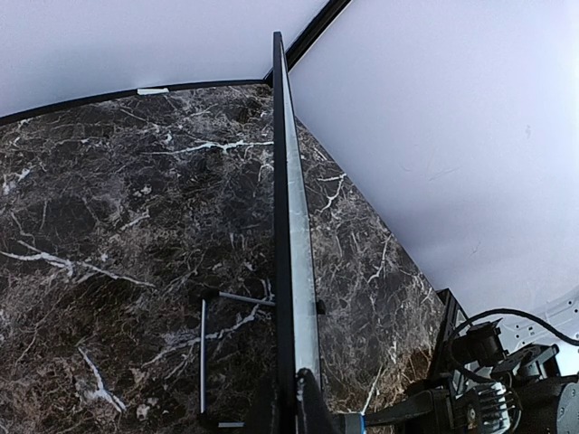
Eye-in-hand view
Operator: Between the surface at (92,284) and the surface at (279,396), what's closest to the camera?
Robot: surface at (279,396)
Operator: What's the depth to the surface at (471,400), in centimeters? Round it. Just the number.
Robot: 15
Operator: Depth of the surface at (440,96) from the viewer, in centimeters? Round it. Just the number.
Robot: 58
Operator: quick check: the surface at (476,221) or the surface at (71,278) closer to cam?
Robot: surface at (71,278)
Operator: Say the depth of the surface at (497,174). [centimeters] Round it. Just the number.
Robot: 57
